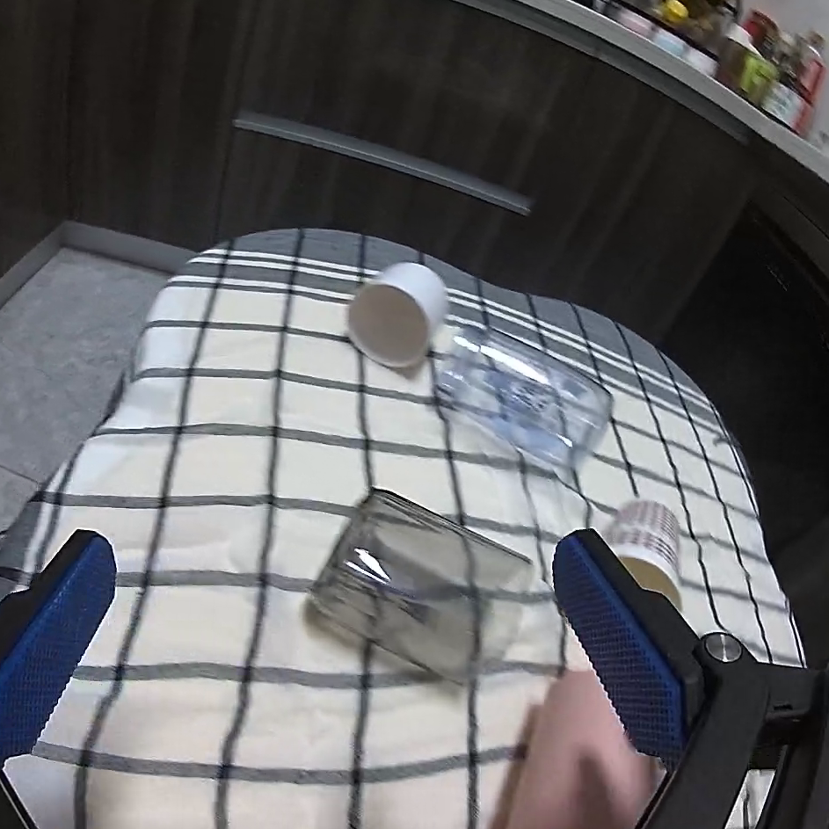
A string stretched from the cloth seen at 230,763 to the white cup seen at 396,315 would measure 31 cm.
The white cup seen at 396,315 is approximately 7 cm in width.
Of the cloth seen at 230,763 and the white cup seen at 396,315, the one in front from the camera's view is the cloth.
